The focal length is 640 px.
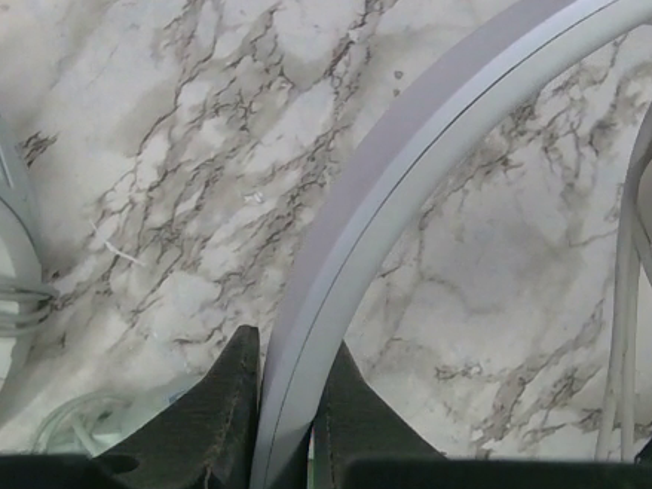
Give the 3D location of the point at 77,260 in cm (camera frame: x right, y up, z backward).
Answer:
(-13.7, -0.9, -35.4)

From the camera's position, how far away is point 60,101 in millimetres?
366

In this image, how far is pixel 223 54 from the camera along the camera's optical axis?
1.271 feet

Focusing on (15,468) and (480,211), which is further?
(480,211)

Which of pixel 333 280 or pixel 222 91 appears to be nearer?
pixel 333 280

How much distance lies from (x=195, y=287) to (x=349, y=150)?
123 millimetres

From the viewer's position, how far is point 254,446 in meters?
0.102

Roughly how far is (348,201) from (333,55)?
1.069 ft

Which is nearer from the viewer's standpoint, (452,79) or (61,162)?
(452,79)

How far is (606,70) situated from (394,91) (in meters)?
0.150

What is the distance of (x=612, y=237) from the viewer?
41.5cm

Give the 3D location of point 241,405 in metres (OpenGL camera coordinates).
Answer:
(-0.013, -0.024, -0.096)

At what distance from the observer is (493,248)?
1.306ft

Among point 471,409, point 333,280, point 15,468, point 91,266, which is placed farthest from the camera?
point 471,409

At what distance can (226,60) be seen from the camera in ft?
1.271

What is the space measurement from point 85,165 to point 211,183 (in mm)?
71

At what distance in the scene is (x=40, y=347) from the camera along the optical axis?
345 mm

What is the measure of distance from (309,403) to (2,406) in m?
0.304

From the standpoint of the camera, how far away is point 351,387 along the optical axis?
0.338ft

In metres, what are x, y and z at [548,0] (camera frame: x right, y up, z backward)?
(0.031, 0.034, -0.090)

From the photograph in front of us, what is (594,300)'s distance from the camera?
0.405 meters

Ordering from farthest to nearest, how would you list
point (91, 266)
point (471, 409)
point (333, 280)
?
1. point (471, 409)
2. point (91, 266)
3. point (333, 280)
